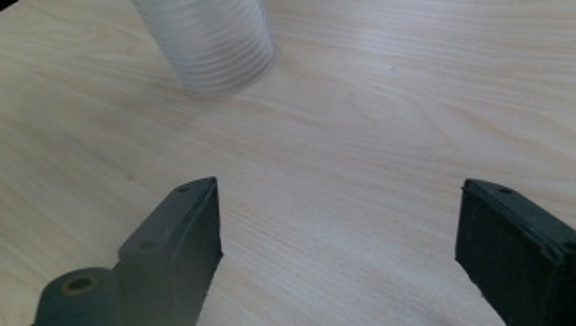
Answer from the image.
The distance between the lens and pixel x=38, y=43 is 38.7 centimetres.
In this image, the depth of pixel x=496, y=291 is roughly 8.4 centimetres.
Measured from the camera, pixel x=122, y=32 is 35.2 centimetres away.
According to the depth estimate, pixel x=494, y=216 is 8.3 centimetres from the camera.
